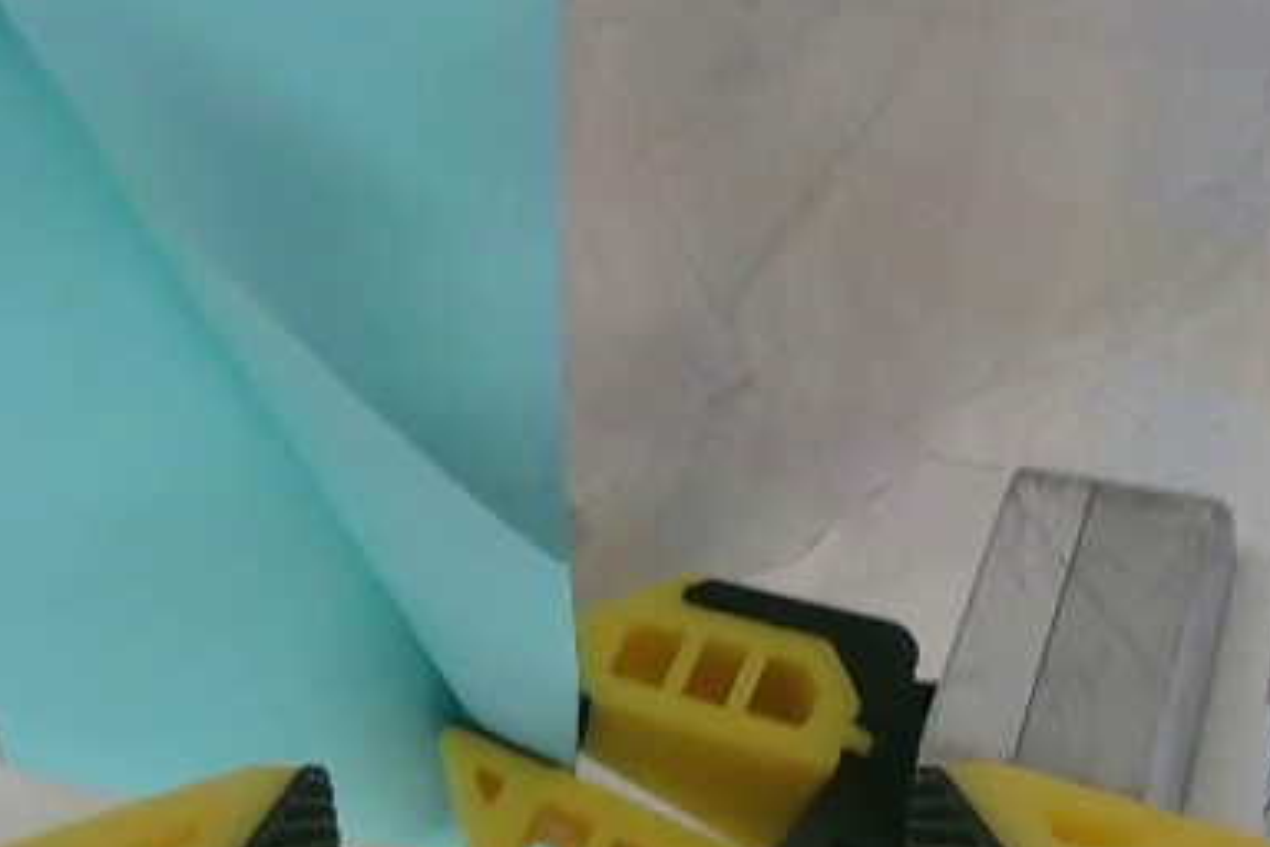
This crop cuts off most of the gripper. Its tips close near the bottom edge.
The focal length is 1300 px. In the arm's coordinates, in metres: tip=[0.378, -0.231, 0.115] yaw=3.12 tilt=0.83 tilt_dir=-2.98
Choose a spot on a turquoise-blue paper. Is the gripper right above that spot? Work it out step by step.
Turquoise-blue paper: pixel (206, 150)
Spot straight below the gripper: (30, 465)
Error right in the picture ≈ 0.026 m
Error up in the picture ≈ 0.035 m
Picture right, in the arm's axes = (cos(yaw), sin(yaw)) = (cos(3.12), sin(3.12)) = (-1.000, 0.022)
Picture up, in the arm's axes = (-sin(yaw), cos(yaw)) = (-0.022, -1.000)
Move = error right * picture right + error up * picture up = 0.026 * (-1.000, 0.022) + 0.035 * (-0.022, -1.000) = (-0.027, -0.034) m
Target = tip + move = (0.378, -0.231) + (-0.027, -0.034) = (0.351, -0.265) m
Distance to move = sqrt((-0.027)^2 + (-0.034)^2) = 0.043 m
Lined up (within 0.02 m)? 0.043 >= 0.02, so no
